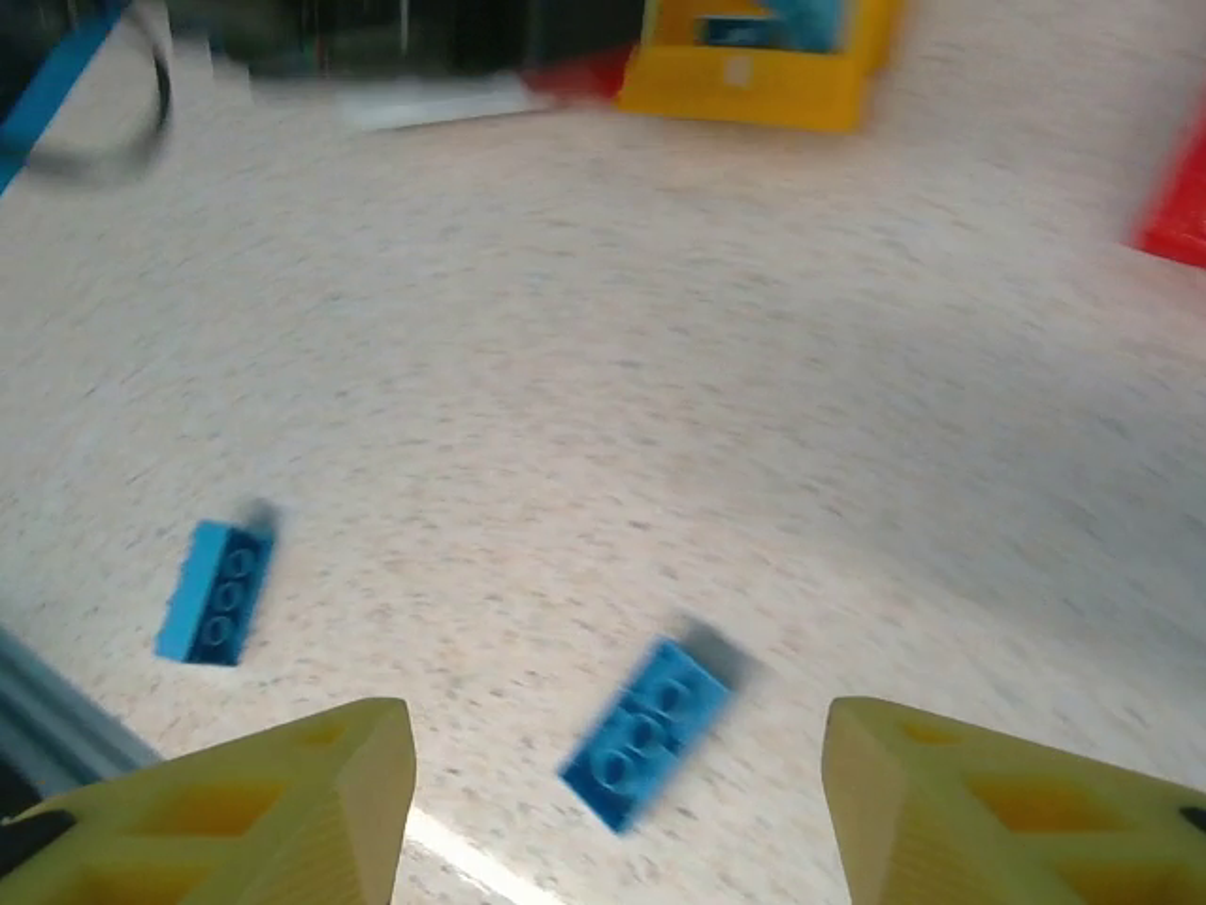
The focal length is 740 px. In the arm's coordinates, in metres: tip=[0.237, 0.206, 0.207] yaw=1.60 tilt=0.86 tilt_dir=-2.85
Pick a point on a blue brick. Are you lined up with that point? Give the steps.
Blue brick: at (647, 736)
Going straight down, the gripper lands at: (773, 738)
Offset right in the picture ≈ -0.042 m
Offset up in the picture ≈ 0.001 m
Picture right, in the arm's axes = (cos(yaw), sin(yaw)) = (cos(1.60), sin(1.60)) = (-0.029, 1.000)
Picture up, in the arm's axes = (-sin(yaw), cos(yaw)) = (-1.000, -0.029)
Move = offset right × picture right + offset up × picture up = -0.042 × (-0.029, 1.000) + 0.001 × (-1.000, -0.029) = (0.000, -0.042) m
Goal = tip + move = (0.237, 0.206) + (0.000, -0.042) = (0.237, 0.164) m
Length of the move = √(0.000² + (-0.042)²) = 0.042 m
Lined up (within 0.02 m)? 0.042 ≥ 0.02, so no
